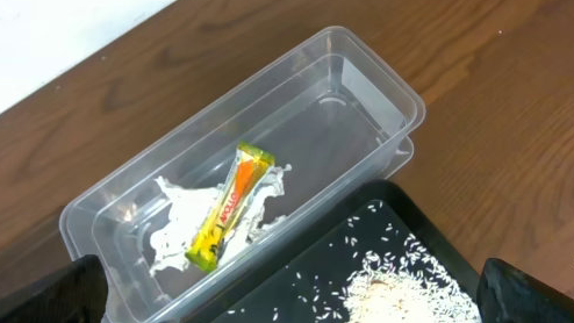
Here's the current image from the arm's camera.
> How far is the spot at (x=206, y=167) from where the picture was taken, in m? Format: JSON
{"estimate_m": 0.418}
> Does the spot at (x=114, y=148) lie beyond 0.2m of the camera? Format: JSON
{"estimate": true}
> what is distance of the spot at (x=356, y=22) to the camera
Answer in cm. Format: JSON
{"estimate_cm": 49.5}
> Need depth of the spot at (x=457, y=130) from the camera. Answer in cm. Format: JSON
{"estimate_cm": 42.4}
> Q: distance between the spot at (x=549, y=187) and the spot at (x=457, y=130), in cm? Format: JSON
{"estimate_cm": 10.7}
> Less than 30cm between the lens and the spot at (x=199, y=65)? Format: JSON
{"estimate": false}
